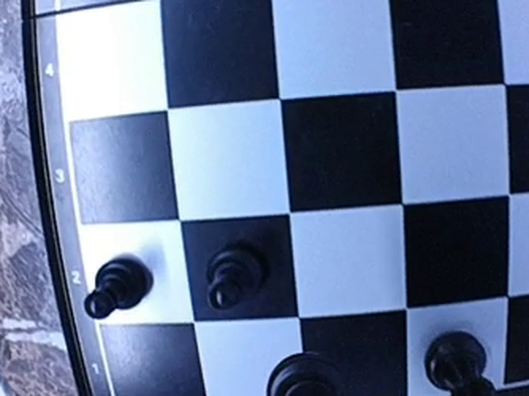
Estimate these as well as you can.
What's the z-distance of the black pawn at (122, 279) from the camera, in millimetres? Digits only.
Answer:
147
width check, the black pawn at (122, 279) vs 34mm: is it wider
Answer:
no
